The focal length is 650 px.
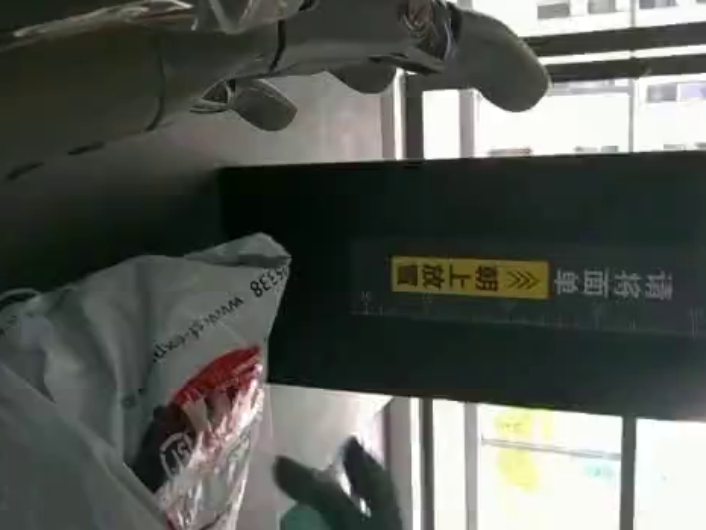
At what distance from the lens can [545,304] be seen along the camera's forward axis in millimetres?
360

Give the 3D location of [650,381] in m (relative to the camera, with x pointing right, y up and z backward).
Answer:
(0.160, -0.063, -0.343)

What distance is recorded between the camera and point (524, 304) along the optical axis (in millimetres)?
365

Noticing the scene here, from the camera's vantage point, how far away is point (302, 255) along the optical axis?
0.419 m

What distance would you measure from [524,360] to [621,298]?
0.214 ft

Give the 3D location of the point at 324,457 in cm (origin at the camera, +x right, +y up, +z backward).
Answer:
(-2.7, -18.7, -63.8)

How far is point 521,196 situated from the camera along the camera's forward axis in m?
0.355

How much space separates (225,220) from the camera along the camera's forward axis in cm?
44.3

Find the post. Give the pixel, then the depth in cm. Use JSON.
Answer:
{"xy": [639, 290], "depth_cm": 33.8}

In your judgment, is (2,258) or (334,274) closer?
(2,258)

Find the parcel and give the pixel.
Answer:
[123, 427]

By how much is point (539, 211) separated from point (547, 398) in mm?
107

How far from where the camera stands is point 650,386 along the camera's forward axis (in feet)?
1.128

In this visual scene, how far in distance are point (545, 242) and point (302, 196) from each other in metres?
0.153

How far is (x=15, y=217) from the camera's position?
301mm

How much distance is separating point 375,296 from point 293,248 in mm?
63

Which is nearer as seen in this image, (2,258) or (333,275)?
(2,258)

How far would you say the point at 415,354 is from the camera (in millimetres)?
398
